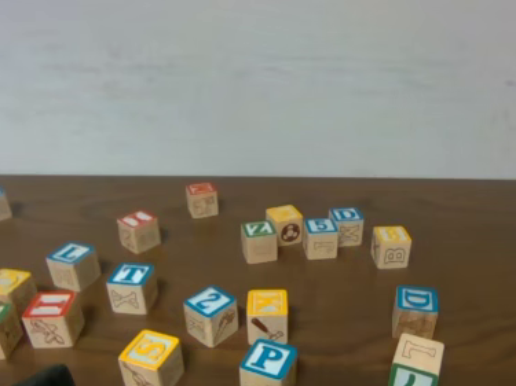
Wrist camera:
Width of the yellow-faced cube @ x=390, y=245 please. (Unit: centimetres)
Around 3.6 centimetres.
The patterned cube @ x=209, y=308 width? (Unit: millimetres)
Around 46 millimetres.
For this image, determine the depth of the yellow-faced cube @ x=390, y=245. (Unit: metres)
Around 0.425 metres.
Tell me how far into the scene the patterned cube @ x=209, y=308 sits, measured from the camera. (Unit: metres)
Around 0.333 metres.
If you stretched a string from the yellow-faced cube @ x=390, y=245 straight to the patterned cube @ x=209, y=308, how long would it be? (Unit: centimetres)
Around 18.5 centimetres.
